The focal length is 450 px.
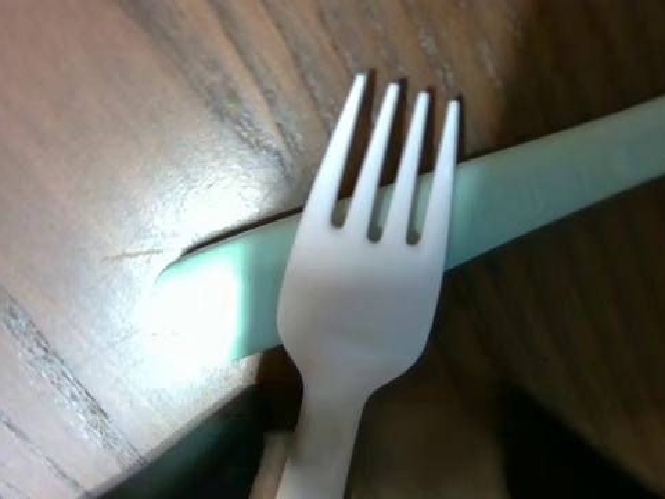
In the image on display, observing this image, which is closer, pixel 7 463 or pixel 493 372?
pixel 493 372

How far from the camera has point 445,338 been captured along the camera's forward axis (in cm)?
8.9

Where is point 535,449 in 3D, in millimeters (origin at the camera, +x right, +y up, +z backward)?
(31, -31, -67)

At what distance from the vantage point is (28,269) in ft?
0.306

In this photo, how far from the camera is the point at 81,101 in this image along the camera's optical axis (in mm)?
82

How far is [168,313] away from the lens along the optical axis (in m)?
0.088

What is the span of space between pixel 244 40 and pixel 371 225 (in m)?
0.037

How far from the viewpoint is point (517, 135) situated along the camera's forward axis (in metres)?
0.075

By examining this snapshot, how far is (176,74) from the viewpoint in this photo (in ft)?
0.258

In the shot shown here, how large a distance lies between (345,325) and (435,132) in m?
0.038

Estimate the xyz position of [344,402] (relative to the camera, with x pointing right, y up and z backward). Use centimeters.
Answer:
(0.3, -3.1, -9.0)

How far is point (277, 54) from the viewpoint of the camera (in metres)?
0.076

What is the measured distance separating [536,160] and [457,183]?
0.047ft

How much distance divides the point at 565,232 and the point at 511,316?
0.76 inches

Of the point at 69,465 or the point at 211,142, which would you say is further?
the point at 69,465

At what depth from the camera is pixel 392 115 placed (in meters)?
0.076

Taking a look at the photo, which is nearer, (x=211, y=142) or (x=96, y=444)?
(x=211, y=142)

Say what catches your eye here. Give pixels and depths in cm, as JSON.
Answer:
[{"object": "white plastic fork", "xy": [362, 290], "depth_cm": 8.0}, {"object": "white knife", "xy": [556, 180], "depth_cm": 7.5}]
